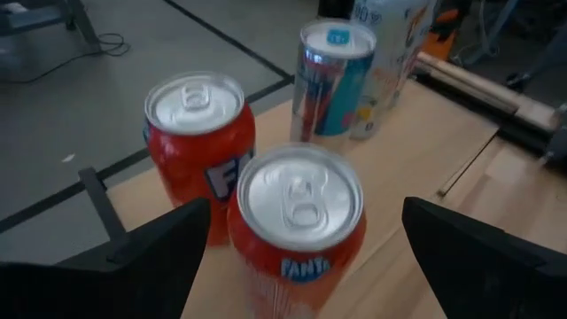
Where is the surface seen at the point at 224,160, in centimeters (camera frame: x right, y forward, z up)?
(-3.6, 16.9, 0.1)

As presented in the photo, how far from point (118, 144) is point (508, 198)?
5.821 feet

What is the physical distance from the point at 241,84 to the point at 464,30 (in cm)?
218.6

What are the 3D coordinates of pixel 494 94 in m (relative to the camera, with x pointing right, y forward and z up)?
(0.475, 0.644, 0.155)

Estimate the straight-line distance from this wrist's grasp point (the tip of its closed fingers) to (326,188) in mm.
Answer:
22

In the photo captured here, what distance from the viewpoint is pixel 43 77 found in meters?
2.007

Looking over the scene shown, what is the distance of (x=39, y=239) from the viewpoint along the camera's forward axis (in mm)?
1248

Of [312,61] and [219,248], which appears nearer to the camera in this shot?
[312,61]

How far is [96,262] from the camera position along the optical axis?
0.057 metres

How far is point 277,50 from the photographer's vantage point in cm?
239.8

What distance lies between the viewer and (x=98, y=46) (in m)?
2.271

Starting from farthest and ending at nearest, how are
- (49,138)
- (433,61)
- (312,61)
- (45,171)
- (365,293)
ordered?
(49,138), (45,171), (433,61), (365,293), (312,61)

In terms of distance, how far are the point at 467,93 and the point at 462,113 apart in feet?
1.053

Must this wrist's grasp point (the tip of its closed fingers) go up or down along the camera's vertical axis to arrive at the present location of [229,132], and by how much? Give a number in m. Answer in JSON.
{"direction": "up", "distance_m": 0.036}

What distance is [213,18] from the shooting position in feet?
8.963

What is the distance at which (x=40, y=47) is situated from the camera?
2.235 metres

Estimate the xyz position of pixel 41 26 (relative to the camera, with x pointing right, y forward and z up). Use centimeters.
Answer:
(-194.5, 226.2, 108.6)

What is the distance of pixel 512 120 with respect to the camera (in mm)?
569

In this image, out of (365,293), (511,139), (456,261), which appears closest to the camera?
(456,261)

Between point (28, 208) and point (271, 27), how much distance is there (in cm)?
227.1

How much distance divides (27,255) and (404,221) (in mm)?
1615

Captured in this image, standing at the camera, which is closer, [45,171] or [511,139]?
[511,139]

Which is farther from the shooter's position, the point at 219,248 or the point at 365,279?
the point at 365,279

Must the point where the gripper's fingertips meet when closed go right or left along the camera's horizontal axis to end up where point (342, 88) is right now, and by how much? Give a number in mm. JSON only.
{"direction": "right", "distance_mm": 29}

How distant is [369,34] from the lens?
0.198m

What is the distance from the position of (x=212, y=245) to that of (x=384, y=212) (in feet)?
0.500

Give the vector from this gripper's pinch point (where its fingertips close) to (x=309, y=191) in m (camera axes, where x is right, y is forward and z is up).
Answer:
(0.001, 0.018, 0.006)
